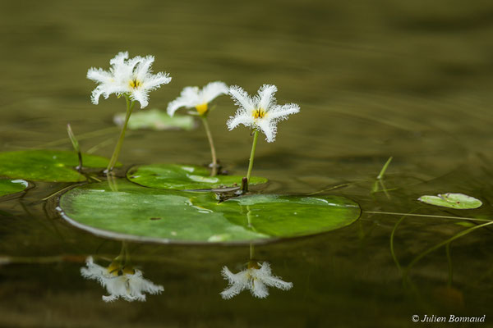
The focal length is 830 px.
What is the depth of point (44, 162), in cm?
27.3
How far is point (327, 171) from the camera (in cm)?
28.8
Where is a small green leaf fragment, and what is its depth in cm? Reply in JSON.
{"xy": [452, 201], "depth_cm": 26.0}
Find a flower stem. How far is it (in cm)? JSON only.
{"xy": [122, 135], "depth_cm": 26.6}
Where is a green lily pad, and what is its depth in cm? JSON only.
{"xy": [199, 214], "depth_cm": 23.2}
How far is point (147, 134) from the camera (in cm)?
32.5
